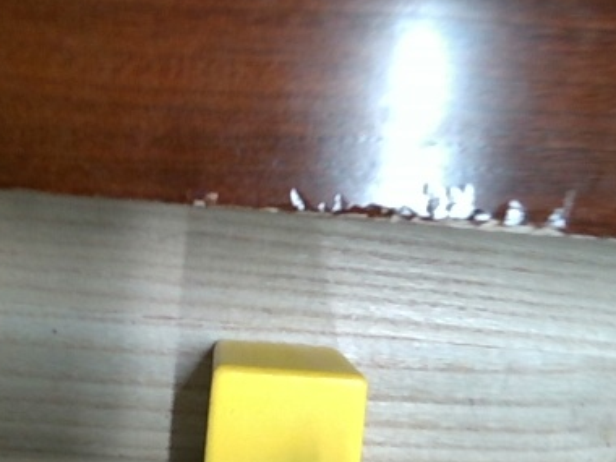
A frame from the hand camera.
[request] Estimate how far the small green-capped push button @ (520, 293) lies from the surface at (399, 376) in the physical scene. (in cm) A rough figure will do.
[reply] I don't see the small green-capped push button anywhere in the frame.
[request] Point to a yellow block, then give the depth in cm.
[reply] (286, 433), 20 cm
